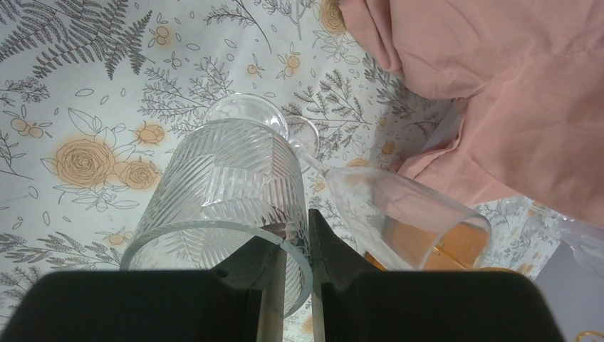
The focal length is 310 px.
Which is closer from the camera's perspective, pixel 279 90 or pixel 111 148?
pixel 111 148

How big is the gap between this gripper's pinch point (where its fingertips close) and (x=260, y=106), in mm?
177

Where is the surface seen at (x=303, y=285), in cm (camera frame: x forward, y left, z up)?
(12.4, 0.0, -4.5)

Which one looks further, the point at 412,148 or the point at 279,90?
the point at 412,148

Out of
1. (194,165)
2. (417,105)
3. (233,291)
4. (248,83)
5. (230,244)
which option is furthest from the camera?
(417,105)

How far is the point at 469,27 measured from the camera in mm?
255

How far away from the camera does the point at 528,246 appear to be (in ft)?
2.272

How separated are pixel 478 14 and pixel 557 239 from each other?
0.769m

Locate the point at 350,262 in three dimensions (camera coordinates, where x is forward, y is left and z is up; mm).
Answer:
(82, -13, -24)

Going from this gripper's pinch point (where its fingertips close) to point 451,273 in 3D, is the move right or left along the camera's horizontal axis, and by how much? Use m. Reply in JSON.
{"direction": "right", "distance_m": 0.018}

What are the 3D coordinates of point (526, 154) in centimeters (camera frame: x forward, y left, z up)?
(36.0, -26.5, 2.4)

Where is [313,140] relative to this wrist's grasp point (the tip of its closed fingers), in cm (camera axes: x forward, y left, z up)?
(18.9, -1.3, 5.6)

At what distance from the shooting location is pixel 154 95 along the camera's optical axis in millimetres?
256

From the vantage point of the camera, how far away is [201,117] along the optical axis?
278 millimetres

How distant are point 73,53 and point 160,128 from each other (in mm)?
79

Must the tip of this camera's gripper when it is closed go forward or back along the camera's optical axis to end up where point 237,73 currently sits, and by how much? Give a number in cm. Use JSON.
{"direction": "forward", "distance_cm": 13.0}

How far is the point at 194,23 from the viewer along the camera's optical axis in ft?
0.817

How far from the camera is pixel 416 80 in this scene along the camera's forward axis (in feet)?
1.015

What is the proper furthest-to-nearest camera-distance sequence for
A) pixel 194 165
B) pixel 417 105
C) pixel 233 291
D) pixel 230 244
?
pixel 417 105 > pixel 230 244 > pixel 194 165 > pixel 233 291

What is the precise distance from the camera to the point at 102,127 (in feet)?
0.811

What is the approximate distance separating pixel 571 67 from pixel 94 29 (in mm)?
390

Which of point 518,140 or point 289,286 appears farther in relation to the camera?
point 518,140

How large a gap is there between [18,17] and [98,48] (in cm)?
4.5

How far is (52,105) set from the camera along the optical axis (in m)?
0.228

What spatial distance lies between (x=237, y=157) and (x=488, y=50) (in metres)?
0.259

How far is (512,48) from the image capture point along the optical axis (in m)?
0.264
